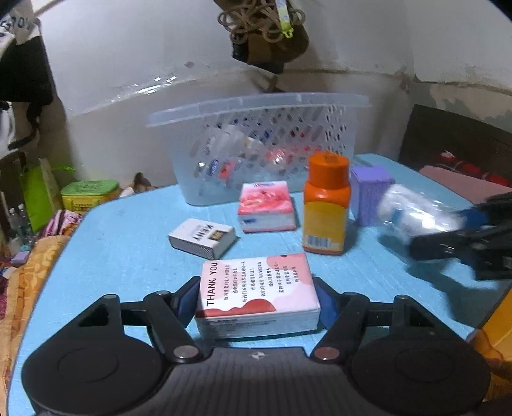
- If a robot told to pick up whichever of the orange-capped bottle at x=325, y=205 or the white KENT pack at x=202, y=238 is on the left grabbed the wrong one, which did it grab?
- The orange-capped bottle.
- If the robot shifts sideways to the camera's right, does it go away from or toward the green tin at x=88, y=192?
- Away from.
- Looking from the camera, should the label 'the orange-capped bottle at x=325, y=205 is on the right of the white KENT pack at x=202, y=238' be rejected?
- No.
